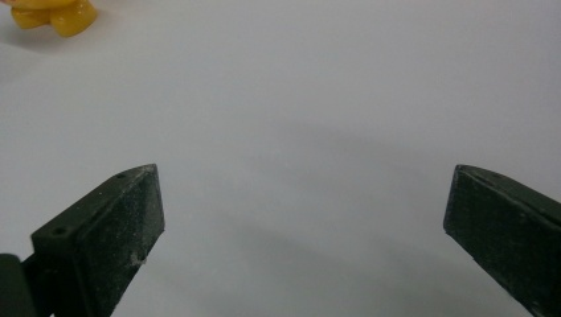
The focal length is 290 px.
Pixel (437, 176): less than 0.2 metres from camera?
Yes
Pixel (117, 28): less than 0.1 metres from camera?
No
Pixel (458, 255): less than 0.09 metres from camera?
No
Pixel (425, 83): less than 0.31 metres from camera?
Yes
